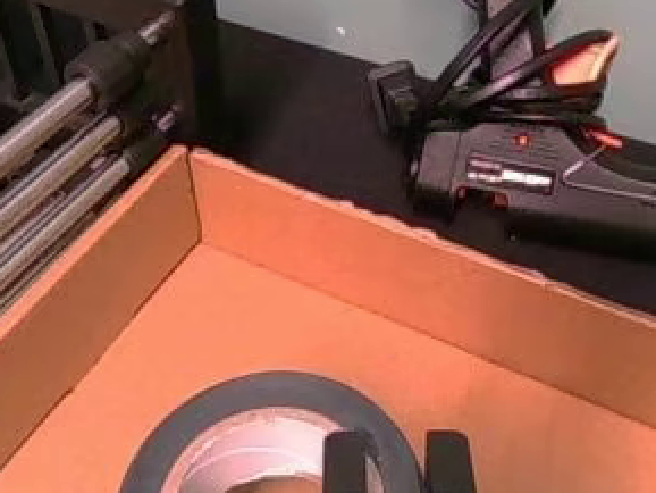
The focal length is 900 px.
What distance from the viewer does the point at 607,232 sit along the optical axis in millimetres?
285

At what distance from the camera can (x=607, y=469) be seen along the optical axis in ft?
0.790

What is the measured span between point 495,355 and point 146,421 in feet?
0.332

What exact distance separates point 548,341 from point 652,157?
11.5 cm

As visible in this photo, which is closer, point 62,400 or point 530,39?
point 62,400

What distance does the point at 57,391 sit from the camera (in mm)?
254

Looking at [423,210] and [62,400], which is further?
[423,210]

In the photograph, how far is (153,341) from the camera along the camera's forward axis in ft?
0.895

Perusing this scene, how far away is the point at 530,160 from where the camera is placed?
0.285 m

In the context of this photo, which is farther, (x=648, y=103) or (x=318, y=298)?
(x=648, y=103)

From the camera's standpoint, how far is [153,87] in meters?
0.256

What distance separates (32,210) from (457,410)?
128mm

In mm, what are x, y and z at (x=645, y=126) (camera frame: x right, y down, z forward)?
(119, -45, 328)

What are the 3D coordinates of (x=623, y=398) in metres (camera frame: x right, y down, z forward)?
(0.082, 0.042, 0.248)

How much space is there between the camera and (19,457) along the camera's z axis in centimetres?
24.6

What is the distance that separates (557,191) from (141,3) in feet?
0.460

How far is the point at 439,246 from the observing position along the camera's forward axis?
24.6 centimetres
